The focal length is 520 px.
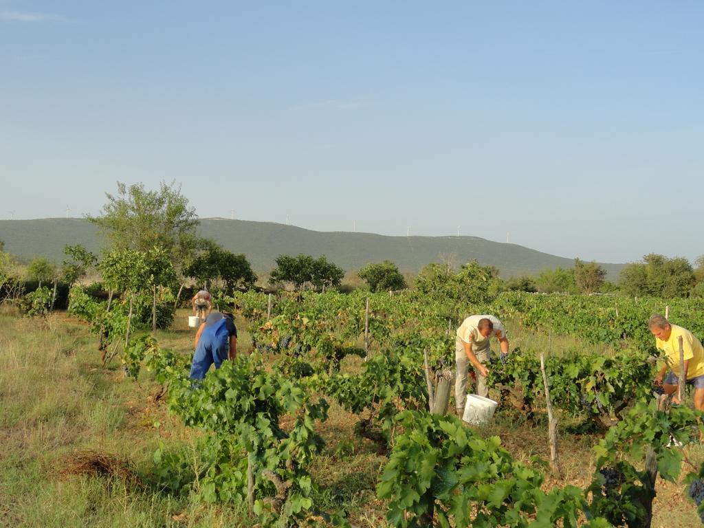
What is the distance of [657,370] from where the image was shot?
656 centimetres

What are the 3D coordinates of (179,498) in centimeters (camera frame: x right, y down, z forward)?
(-146, 199, 439)

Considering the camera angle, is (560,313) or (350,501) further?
(560,313)

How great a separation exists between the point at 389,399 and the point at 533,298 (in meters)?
23.4

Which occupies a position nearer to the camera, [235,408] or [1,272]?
[235,408]

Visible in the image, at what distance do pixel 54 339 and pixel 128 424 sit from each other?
6742 mm

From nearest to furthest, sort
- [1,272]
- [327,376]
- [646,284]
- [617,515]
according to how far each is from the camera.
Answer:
[617,515]
[327,376]
[1,272]
[646,284]

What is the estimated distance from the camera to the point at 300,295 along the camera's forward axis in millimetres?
23875

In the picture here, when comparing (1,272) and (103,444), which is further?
(1,272)

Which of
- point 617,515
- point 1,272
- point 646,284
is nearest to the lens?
point 617,515

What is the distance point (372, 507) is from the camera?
432 centimetres

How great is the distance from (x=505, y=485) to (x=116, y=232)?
33529 mm

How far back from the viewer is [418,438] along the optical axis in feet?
9.44

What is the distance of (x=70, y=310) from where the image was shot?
13484 mm

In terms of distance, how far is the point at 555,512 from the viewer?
92.6 inches

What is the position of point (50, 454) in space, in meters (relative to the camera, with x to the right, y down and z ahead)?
(-2.90, 1.84, 4.98)

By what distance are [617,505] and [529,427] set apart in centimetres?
412

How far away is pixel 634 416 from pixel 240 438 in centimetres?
269

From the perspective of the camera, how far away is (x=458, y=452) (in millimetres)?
2783

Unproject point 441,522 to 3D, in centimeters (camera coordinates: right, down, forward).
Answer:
(47, 137, 275)

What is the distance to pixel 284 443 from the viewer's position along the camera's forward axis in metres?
3.84

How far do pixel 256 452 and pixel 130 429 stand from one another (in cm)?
308

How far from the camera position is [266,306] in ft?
53.0
